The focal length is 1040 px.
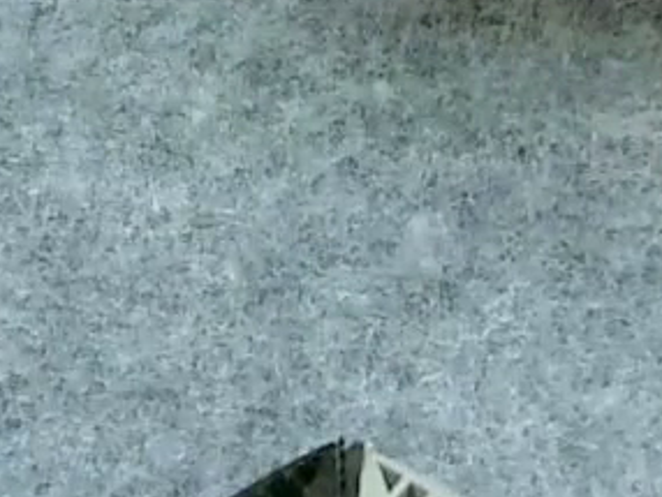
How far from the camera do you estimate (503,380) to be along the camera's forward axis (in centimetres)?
13.9

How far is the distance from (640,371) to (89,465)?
3.01 inches

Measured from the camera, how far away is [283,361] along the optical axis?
144 mm

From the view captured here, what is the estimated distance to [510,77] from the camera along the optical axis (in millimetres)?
148

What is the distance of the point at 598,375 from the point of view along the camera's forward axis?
0.450ft

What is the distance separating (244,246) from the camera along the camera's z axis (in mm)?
149

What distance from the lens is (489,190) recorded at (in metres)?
0.145

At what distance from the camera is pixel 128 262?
15.1 centimetres

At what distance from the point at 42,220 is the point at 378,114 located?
5.1 centimetres

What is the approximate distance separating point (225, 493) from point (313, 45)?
0.065 meters

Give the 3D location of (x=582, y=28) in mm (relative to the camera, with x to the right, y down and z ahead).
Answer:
(35, -31, 147)

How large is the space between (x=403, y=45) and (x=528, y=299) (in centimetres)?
4.1

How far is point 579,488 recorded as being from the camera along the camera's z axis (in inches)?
5.29

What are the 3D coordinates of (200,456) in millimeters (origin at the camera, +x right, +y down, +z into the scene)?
(-18, 29, 144)

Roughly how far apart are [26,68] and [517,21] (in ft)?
0.236

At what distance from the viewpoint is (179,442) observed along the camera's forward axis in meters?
0.144

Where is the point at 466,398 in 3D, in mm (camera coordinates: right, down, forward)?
(18, 20, 139)
